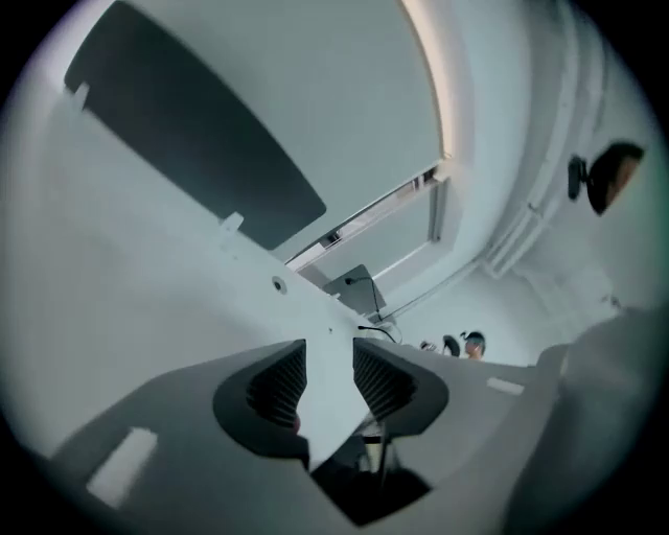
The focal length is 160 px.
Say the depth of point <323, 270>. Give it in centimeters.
111 centimeters
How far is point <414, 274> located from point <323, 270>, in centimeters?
90 centimeters
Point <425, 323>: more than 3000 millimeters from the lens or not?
no
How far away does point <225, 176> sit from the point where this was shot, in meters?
0.29 meters
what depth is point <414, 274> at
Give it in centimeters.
140 centimeters
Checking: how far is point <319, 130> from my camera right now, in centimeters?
42 centimeters
